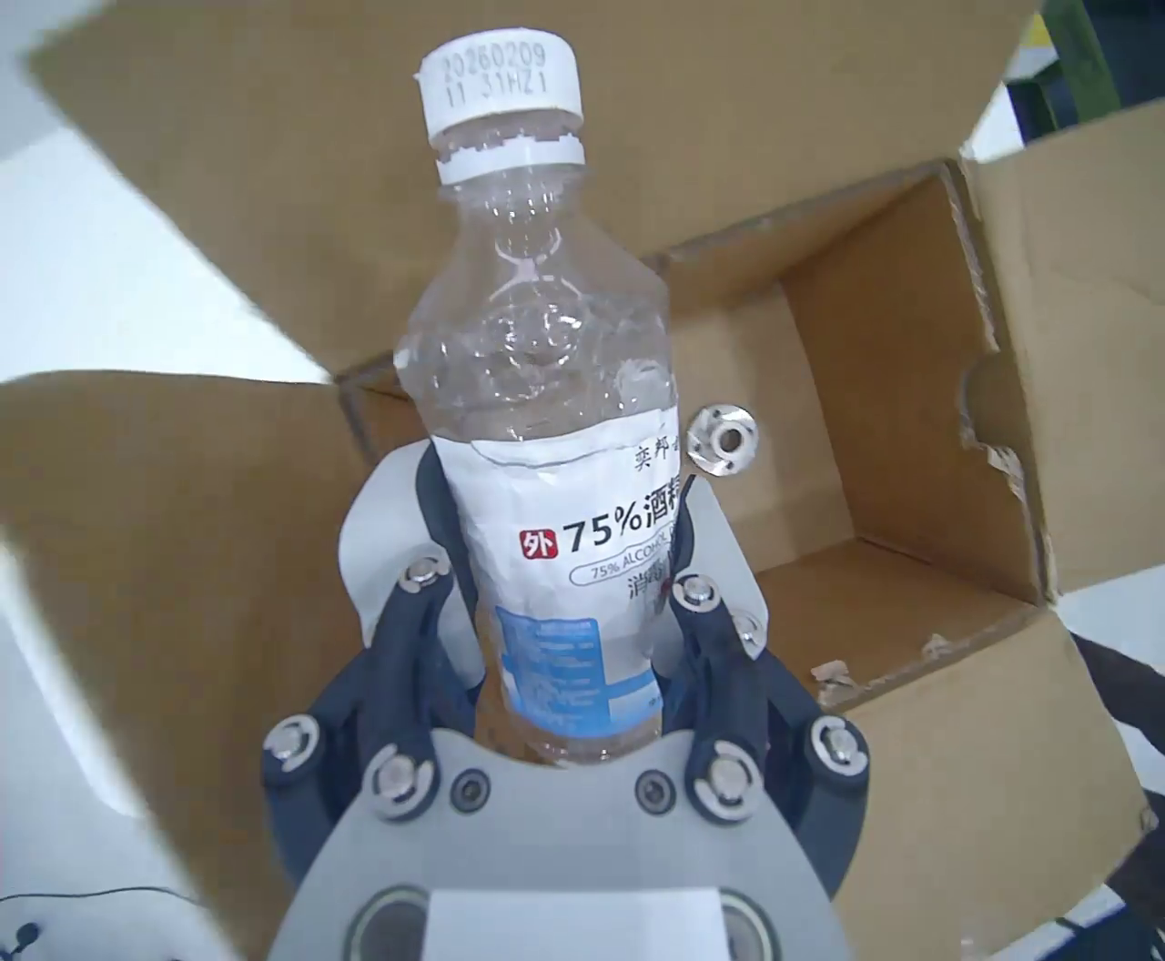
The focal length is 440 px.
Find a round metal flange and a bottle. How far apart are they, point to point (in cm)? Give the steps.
Round metal flange: pixel (722, 435), depth ≈ 33.7 cm
Bottle: pixel (535, 351), depth ≈ 8.2 cm
Offset across the image ≈ 12.8 cm
Depth offset = 33.7 - 8.2 = 25.5 cm
Straight-line distance = sqrt(offset across the image^2 + depth offset^2) = sqrt(12.8^2 + 25.5^2) = 28.5 cm
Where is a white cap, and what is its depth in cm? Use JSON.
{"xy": [495, 71], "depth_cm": 7.2}
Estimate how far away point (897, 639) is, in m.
0.231
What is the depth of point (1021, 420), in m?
0.199
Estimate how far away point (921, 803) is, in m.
0.194
